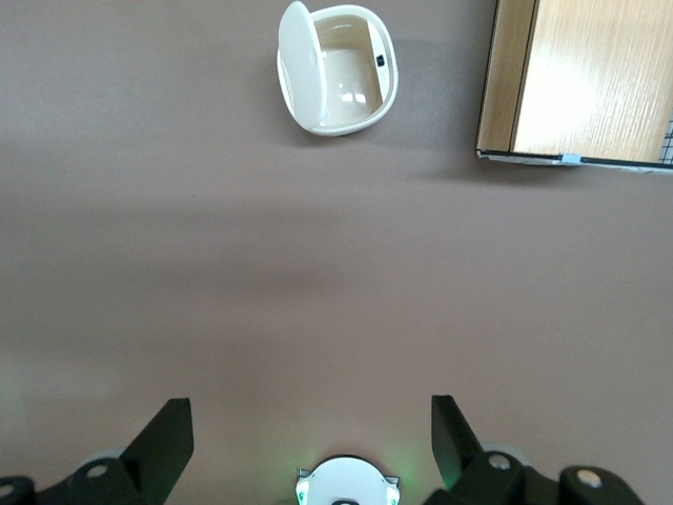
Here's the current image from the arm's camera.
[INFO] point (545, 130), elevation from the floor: 6.4 inches.
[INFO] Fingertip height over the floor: 18.7 inches.
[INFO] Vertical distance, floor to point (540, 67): 6.4 inches.
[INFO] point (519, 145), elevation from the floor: 6.3 inches.
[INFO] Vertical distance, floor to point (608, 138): 6.4 inches.
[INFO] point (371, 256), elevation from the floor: 0.0 inches.
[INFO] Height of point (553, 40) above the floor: 6.4 inches.
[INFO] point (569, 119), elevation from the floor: 6.4 inches.
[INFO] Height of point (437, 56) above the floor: 0.0 inches.
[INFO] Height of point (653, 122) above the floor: 6.4 inches.
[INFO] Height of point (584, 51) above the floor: 6.4 inches.
